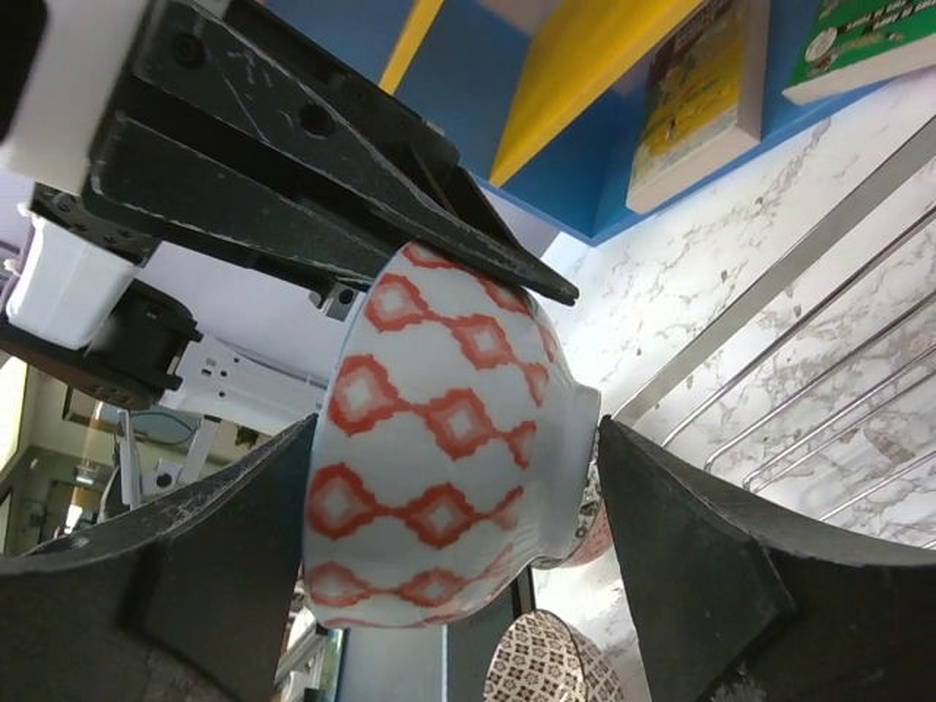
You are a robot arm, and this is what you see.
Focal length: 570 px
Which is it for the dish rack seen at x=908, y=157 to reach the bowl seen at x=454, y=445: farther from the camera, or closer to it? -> Closer.
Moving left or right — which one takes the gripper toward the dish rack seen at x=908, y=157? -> Right.
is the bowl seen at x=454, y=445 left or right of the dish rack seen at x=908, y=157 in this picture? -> Left.
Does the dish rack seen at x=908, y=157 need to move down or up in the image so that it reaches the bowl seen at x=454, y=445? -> Down.
